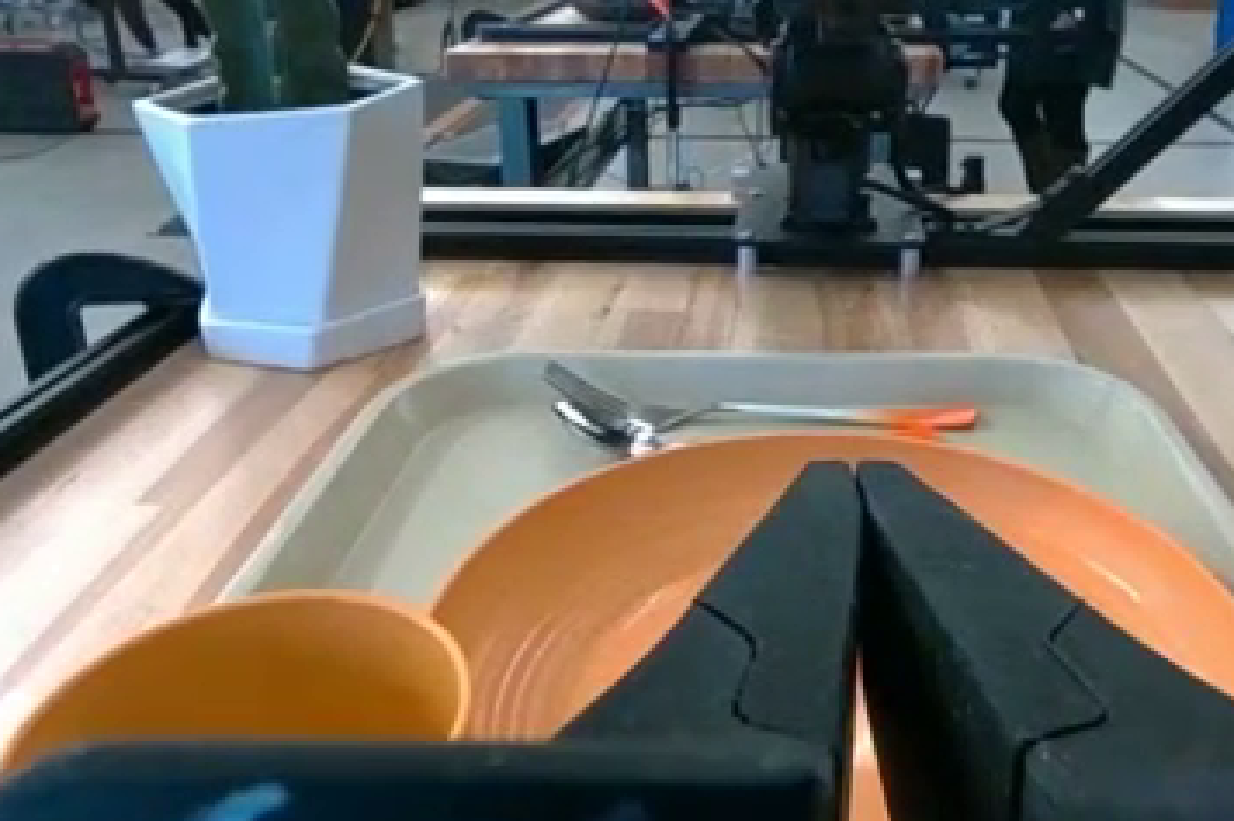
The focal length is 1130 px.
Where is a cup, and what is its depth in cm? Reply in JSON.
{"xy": [310, 663], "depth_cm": 23.1}
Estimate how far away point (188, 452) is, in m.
0.509
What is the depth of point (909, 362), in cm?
55.4
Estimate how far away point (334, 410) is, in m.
0.552
